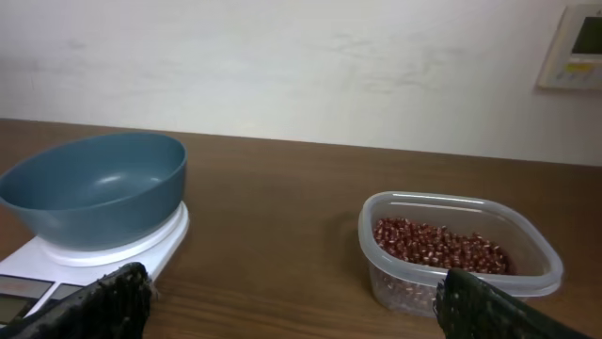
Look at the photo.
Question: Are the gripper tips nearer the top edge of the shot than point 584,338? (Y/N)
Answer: Y.

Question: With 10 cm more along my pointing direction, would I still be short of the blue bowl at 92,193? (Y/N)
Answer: Y.

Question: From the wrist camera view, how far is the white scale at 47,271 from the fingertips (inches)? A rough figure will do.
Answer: 13 in.

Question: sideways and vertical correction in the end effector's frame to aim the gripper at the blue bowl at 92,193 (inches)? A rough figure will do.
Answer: Left: 10 in / down: 4 in.

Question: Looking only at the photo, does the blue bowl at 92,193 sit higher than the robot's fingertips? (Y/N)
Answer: Y.

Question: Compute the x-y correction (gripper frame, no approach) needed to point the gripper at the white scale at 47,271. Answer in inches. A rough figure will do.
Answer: Left: 10 in / down: 6 in.

